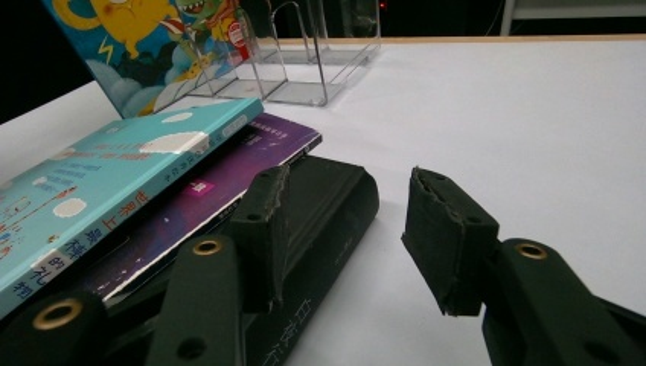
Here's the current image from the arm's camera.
<question>What is the depth value of the point at column 291, row 206? No need to be exact.</question>
<answer>17 cm.</answer>
<question>the depth at the point at column 49, row 247? No need to be exact.</question>
<answer>14 cm.</answer>
<question>Which is the more distant of the point at column 610, row 237 and the point at column 457, row 90?</question>
<answer>The point at column 457, row 90.</answer>
<question>Along the viewing direction, how far away is the point at column 535, row 121? No need to be exact.</question>
<answer>25 cm.</answer>
<question>Can you tell if the point at column 433, row 113 is closer to the camera than the point at column 211, row 336?</question>
<answer>No.</answer>
